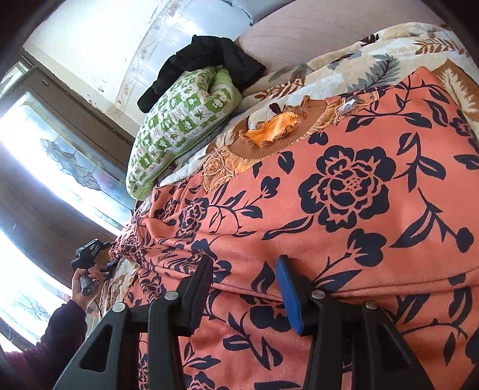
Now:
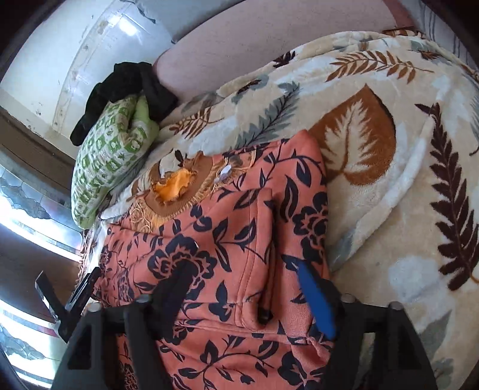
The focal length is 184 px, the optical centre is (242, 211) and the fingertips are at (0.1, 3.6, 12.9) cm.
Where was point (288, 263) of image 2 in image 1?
[466, 162]
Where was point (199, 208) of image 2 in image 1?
[322, 135]
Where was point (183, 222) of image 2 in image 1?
[297, 151]
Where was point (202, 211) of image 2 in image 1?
[327, 136]
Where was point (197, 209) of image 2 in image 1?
[319, 135]
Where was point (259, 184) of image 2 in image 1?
[398, 106]
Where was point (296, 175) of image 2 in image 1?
[432, 97]
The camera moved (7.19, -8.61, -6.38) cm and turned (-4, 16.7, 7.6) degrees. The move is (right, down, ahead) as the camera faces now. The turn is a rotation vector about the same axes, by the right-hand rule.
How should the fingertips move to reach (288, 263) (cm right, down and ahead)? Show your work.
Same point in image 1: (466, 162)
Lens distortion: too large to triangulate
Depth: about 13.4 cm
Right of the camera: about 3.5 cm
Down from the camera: about 4.0 cm
Offset = (right, down, depth) - fingertips = (3.5, 4.0, 13.4) - (0.1, 3.6, 12.9) = (3.4, 0.4, 0.5) cm
Would closing now pinch that exact spot? maybe
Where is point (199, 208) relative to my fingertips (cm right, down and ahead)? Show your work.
Same point in image 1: (322, 135)
Lens distortion: too large to triangulate
Depth: about 22.2 cm
Right of the camera: about -5.4 cm
Down from the camera: about -0.3 cm
Offset = (right, down, depth) - fingertips = (-5.4, -0.3, 22.2) - (0.1, 3.6, 12.9) = (-5.5, -3.9, 9.3) cm
Would closing now pinch that exact spot? no
